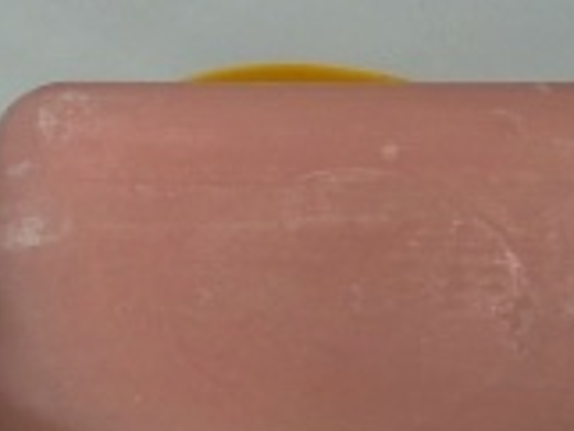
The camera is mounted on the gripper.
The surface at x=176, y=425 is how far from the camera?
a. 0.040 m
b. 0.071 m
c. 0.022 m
b. 0.071 m
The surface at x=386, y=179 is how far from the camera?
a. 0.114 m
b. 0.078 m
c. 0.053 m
b. 0.078 m
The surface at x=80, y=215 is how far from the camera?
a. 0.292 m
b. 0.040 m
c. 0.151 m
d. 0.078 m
d. 0.078 m
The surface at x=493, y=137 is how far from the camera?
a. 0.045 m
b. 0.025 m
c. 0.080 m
c. 0.080 m
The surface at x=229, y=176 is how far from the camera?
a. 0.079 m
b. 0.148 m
a. 0.079 m
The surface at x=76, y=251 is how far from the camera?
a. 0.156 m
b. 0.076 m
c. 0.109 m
b. 0.076 m
